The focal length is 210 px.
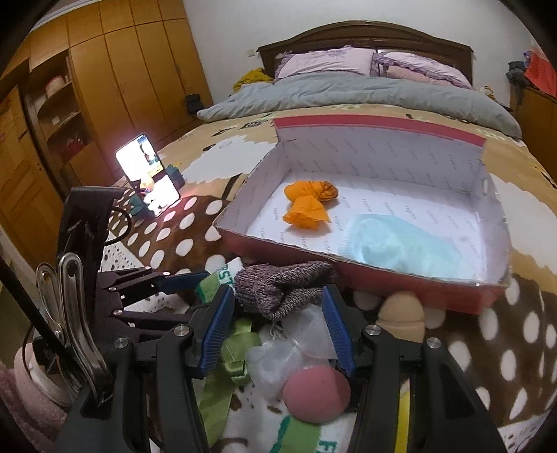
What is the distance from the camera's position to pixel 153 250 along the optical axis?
283mm

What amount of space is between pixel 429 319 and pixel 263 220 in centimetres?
21.2

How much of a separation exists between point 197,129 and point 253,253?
1105mm

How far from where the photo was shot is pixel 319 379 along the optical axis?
97mm

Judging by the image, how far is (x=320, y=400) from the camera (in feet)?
0.289

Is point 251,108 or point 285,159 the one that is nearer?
point 285,159

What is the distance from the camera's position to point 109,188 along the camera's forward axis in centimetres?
7.7

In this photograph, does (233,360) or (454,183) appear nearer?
(233,360)

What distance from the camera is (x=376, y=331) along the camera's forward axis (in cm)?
7.3

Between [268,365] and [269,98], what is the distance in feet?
3.446

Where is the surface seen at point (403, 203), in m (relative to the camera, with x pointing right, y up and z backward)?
(0.144, 0.036, -0.217)

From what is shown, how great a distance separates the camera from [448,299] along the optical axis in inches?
4.70

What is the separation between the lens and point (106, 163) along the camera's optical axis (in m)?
1.424

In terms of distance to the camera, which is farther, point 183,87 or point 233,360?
point 183,87

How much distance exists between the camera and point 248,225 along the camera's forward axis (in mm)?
261

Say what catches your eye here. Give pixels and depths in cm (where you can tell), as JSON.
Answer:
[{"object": "lit phone", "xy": [148, 174], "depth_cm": 34.1}, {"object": "clear plastic bag", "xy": [299, 345]}, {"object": "green ribbon", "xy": [233, 352], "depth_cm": 14.7}, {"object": "red shoebox", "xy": [383, 279], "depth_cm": 13.8}, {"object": "light blue face mask", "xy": [400, 244], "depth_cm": 15.7}, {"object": "pink ball", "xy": [315, 392], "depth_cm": 9.2}]

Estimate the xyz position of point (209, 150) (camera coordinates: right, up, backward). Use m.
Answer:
(-0.211, 0.255, -0.592)

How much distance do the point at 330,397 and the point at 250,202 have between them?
221 mm
